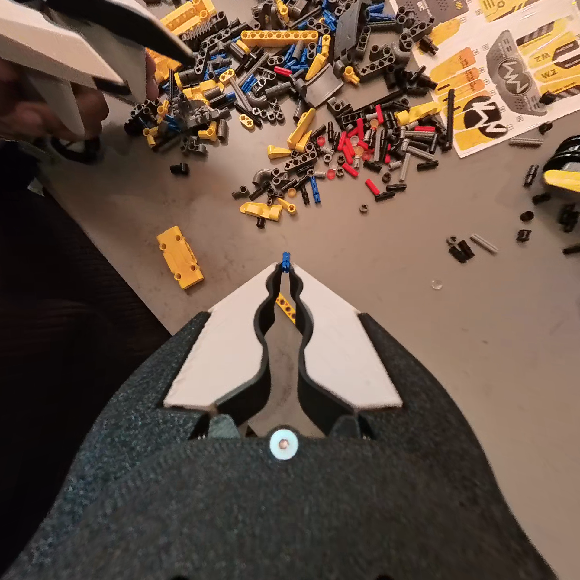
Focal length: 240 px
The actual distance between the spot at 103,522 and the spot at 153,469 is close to 0.9 cm.
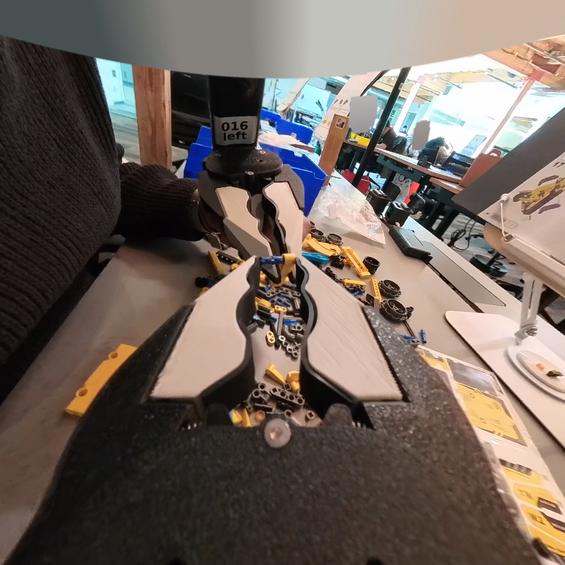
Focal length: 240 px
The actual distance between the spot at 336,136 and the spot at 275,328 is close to 80.3 cm.
